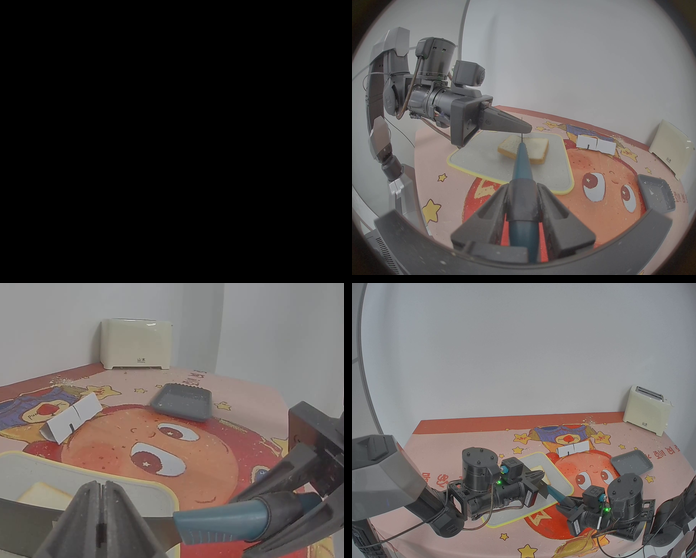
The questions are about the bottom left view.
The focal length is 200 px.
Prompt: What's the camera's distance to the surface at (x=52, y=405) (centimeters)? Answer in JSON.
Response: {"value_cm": 31}

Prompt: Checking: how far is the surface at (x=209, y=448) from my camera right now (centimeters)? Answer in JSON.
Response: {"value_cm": 29}

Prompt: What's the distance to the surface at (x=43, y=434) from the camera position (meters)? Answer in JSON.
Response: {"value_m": 0.22}

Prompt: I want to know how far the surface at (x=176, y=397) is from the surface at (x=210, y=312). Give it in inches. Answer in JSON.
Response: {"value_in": 44}

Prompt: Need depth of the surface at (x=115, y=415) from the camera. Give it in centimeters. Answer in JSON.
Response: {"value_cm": 32}

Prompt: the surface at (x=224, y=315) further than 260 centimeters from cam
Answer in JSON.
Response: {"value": false}

